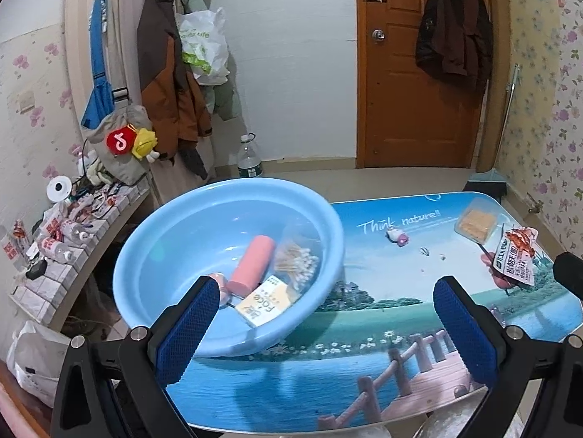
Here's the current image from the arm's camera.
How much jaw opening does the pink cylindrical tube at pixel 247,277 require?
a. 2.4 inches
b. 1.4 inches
b
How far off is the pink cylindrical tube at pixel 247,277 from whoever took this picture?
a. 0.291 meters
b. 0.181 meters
a
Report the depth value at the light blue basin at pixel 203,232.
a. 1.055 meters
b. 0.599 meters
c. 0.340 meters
c
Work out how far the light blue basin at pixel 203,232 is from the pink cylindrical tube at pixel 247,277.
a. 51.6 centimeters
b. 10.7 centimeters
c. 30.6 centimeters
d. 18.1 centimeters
b
